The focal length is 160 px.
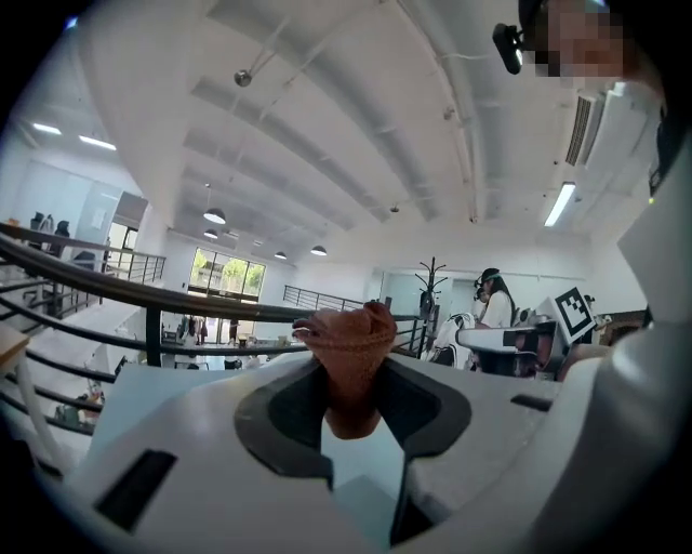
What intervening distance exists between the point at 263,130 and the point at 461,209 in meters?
4.809

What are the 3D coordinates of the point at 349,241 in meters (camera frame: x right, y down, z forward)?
(0.082, -1.168, 5.880)

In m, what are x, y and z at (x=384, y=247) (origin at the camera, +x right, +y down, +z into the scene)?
(1.173, -0.846, 5.083)

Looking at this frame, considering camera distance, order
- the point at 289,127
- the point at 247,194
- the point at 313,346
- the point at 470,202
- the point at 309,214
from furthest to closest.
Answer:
1. the point at 309,214
2. the point at 247,194
3. the point at 470,202
4. the point at 289,127
5. the point at 313,346

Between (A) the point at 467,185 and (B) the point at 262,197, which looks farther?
(B) the point at 262,197

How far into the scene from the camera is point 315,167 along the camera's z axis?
316.9 cm

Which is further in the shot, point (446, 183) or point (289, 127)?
point (446, 183)

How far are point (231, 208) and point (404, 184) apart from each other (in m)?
5.359

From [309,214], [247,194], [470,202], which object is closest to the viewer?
[470,202]

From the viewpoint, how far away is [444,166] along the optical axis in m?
2.538

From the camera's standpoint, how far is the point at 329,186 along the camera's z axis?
407.0 centimetres

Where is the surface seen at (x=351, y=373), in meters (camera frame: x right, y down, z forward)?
(0.003, 0.060, 0.089)

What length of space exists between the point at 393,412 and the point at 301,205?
5.359 m

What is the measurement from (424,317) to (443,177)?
300.5 cm

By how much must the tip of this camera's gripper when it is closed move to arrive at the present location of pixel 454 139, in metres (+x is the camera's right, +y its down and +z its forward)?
(1.591, -2.069, 1.646)

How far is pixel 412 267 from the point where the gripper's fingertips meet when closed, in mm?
4753

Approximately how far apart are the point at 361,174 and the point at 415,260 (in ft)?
8.888

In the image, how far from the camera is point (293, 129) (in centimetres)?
241.4

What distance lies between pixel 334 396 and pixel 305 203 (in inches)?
208.18

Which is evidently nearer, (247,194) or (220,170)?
(220,170)

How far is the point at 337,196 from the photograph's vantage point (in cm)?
443.9

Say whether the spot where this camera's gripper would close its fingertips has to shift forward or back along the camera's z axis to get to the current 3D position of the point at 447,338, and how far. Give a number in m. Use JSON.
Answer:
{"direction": "forward", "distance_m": 0.820}

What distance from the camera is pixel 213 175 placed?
328.4 centimetres

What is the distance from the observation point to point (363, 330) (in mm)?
92

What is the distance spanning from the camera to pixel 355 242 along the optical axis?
5.745m

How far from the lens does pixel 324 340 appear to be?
88 mm

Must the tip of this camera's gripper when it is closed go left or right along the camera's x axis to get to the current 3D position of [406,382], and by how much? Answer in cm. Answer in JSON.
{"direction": "right", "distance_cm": 2.2}
